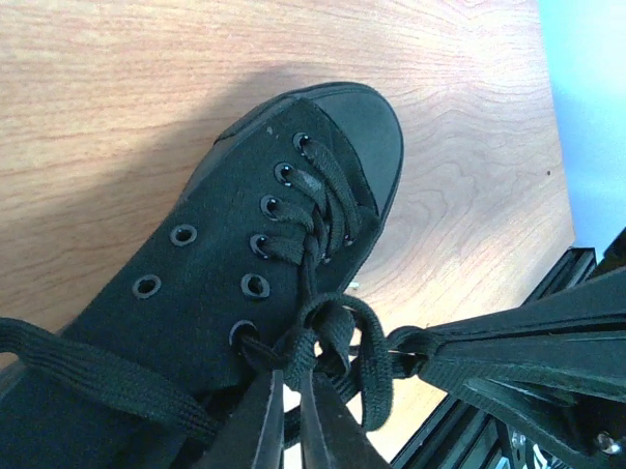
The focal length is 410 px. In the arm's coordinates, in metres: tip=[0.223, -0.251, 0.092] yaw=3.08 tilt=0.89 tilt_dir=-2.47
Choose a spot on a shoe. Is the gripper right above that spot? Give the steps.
Shoe: pixel (109, 404)
Going straight down, the gripper lands at: (293, 396)
Offset right in the image: about -0.036 m
Offset up in the image: about 0.001 m
Image right, in the arm's axes = (cos(yaw), sin(yaw)) = (cos(3.08), sin(3.08)) = (-0.998, 0.062)
Image up, in the arm's axes = (-sin(yaw), cos(yaw)) = (-0.062, -0.998)
Move = offset right * image right + offset up * image up = -0.036 * (-0.998, 0.062) + 0.001 * (-0.062, -0.998) = (0.036, -0.003) m
New position = tip + move = (0.223, -0.251) + (0.036, -0.003) = (0.259, -0.254) m
Distance to move = sqrt(0.036^2 + (-0.003)^2) = 0.036 m
Lined up (within 0.02 m)? 0.036 >= 0.02, so no
